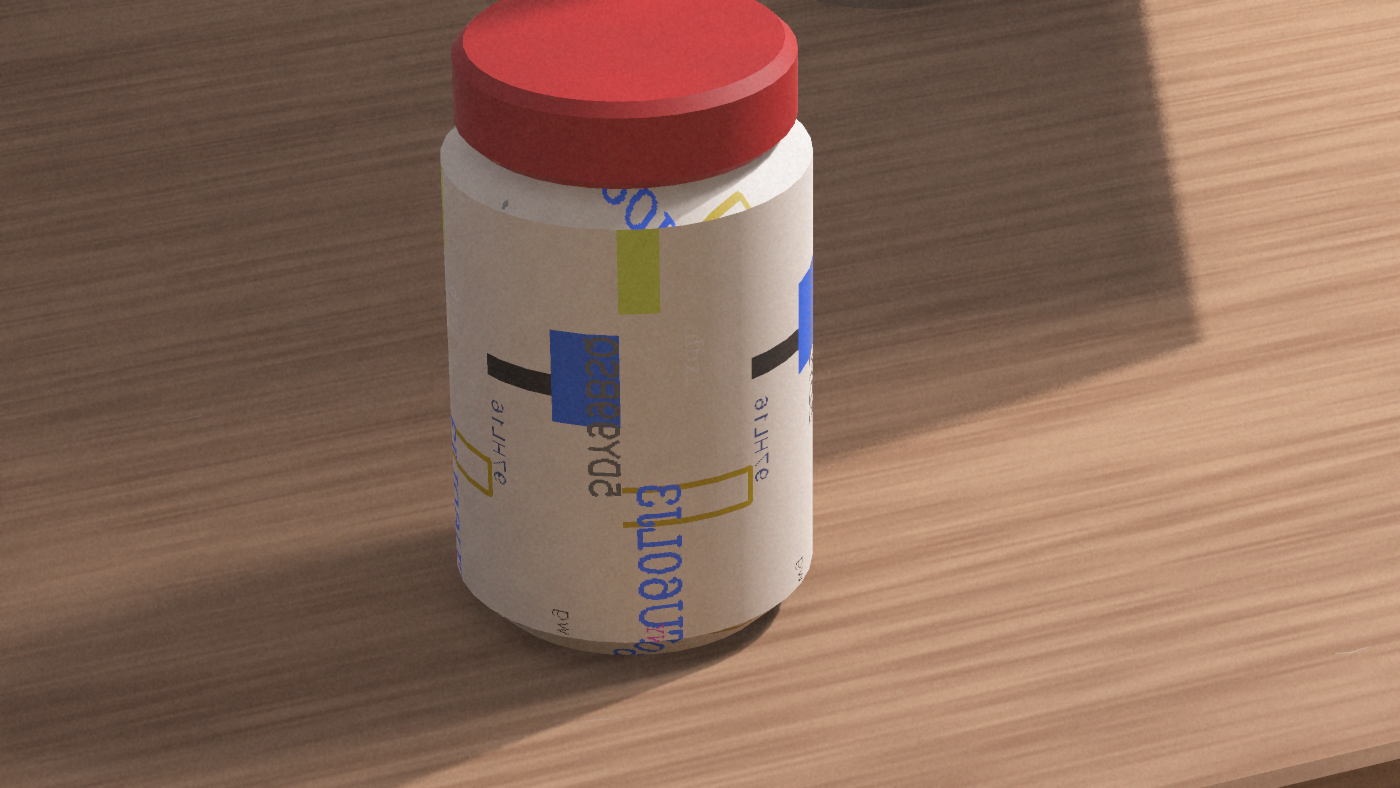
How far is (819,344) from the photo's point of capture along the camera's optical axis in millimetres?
829

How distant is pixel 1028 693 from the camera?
71.6 cm

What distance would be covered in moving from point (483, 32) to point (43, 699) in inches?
5.17

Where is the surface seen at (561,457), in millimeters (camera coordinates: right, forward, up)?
(-22, 706, -10)

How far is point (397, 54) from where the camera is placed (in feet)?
3.13

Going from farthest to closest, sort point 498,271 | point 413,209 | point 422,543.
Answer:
point 413,209
point 422,543
point 498,271

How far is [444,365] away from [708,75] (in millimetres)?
150

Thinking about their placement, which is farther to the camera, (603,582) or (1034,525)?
(1034,525)

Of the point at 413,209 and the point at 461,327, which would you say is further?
the point at 413,209

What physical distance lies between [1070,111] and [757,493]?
232 mm

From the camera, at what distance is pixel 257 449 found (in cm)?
79.4

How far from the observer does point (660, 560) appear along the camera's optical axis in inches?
28.07

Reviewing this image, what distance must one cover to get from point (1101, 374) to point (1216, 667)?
107 mm

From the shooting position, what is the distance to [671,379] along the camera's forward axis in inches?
27.48

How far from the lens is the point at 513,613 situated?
0.73 m

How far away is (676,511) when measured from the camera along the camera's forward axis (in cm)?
70.9

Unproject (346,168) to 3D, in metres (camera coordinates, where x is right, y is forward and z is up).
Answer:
(-0.073, 0.902, 0.047)

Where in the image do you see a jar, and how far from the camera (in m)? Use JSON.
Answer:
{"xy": [629, 318], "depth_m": 0.692}
